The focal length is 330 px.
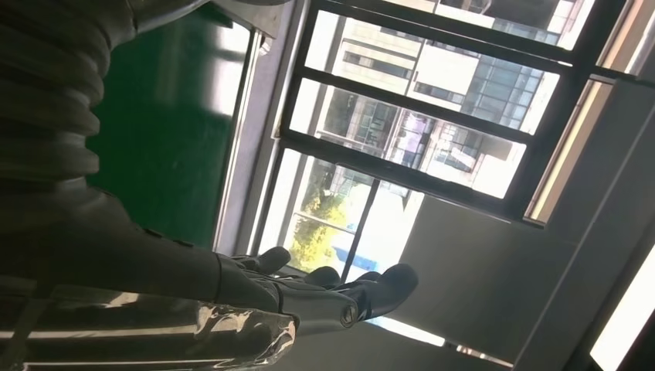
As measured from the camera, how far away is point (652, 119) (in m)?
2.169

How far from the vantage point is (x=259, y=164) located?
9.044 ft

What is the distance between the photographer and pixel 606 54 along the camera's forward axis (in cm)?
220.1

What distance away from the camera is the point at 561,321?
243.3 cm

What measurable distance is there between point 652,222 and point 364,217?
78.78 inches

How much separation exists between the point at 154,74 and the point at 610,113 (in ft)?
9.178

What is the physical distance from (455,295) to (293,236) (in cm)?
148.5

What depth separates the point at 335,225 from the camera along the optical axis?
3.035 m

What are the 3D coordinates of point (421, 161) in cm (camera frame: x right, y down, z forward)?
(78.0, -23.4, 272.4)

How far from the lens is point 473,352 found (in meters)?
2.614

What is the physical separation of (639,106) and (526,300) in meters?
1.528

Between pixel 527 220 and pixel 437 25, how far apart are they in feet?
5.296

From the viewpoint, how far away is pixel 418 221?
264.2 centimetres

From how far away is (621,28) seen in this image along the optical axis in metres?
2.155

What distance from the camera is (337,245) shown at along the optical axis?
3061mm

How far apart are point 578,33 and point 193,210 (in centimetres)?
275.9

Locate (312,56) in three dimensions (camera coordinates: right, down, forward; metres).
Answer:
(-0.115, -1.131, 2.827)

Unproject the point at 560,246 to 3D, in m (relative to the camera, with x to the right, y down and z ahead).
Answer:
(1.705, 0.416, 2.398)
